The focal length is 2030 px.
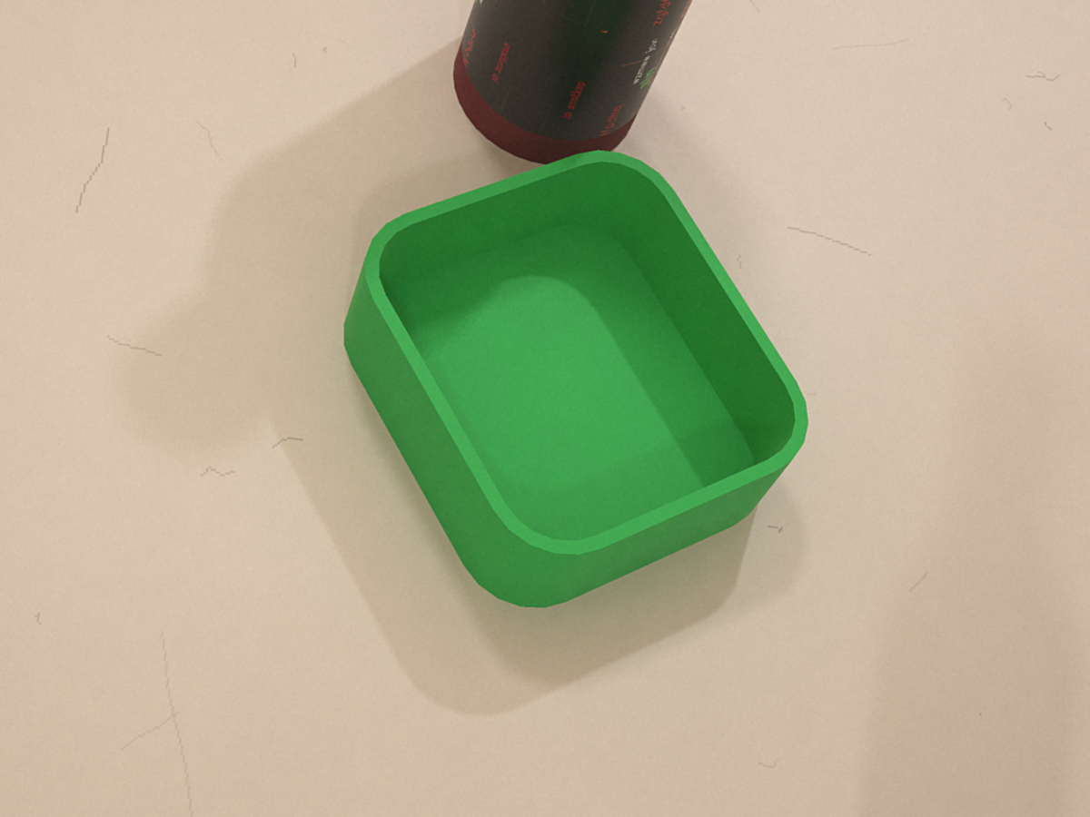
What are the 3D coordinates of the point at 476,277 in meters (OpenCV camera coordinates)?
(-0.022, -0.042, 0.645)

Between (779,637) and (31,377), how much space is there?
23.6cm

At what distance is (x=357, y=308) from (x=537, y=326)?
0.215 ft

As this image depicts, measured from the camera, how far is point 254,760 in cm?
55.7

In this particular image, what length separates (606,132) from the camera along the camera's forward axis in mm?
667

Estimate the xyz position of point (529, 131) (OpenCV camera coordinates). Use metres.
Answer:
(-0.005, -0.091, 0.661)

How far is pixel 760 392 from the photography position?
623 millimetres

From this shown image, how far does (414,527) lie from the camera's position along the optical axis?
60.2 centimetres

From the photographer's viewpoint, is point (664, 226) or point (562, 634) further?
point (664, 226)

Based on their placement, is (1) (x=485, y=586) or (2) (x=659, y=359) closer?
(1) (x=485, y=586)

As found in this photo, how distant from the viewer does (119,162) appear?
636 mm

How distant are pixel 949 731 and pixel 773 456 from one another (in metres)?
0.10

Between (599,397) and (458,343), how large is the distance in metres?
0.05

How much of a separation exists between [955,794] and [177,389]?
26.1 centimetres

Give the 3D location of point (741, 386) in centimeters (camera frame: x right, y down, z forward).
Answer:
(6.1, -0.7, 63.2)

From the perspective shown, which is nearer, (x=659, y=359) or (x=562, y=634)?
(x=562, y=634)

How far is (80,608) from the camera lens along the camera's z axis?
0.56 meters

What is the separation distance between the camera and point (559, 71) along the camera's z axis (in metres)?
0.63

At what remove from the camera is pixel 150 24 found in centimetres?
66.3

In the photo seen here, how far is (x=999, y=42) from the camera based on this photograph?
753mm

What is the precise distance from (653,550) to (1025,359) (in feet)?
0.55
